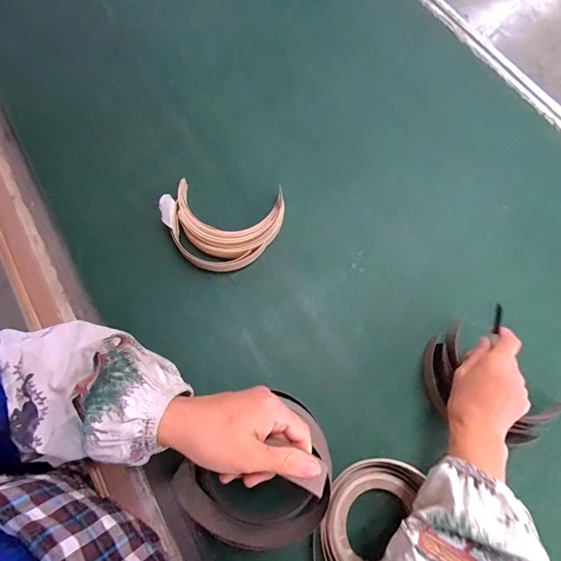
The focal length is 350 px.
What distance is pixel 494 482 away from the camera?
1.044 ft

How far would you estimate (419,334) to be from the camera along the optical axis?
482 mm

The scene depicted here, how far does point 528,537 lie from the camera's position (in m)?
0.28

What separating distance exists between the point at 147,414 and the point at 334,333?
28.5 centimetres

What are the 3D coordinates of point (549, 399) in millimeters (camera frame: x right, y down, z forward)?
(341, 151, 444)

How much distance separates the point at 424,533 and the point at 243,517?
0.18 metres

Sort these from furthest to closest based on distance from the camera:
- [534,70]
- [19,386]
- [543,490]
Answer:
[534,70] > [543,490] > [19,386]

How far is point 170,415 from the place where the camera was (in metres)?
0.27

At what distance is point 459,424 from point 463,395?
31 mm

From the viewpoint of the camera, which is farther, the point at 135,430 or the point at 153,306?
the point at 153,306

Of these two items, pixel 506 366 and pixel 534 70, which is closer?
pixel 506 366

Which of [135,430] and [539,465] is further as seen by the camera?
[539,465]

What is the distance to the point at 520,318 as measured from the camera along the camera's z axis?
1.609ft

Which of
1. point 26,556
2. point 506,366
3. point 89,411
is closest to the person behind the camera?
point 26,556

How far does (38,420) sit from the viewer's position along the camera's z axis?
0.925 ft

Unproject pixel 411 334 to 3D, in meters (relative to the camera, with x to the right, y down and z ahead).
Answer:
(0.181, 0.075, 0.484)

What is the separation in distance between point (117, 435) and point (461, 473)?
30.3cm

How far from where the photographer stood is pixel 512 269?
1.701 ft

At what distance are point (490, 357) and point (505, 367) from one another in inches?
0.70

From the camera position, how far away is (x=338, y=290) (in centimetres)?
50.6

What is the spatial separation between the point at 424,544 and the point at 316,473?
0.372 ft

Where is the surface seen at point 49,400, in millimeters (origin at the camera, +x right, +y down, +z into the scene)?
(-189, 98, 287)

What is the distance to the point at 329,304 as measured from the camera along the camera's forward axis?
0.50m
